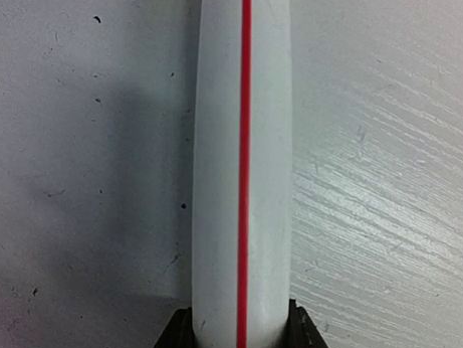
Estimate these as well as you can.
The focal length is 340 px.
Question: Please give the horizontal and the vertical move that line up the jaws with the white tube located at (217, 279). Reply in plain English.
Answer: Pointing the fingers straight at the white tube calls for a shift of 7 mm to the left and 25 mm up.

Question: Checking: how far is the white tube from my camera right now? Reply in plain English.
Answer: From the lens, the white tube is about 77 mm away.

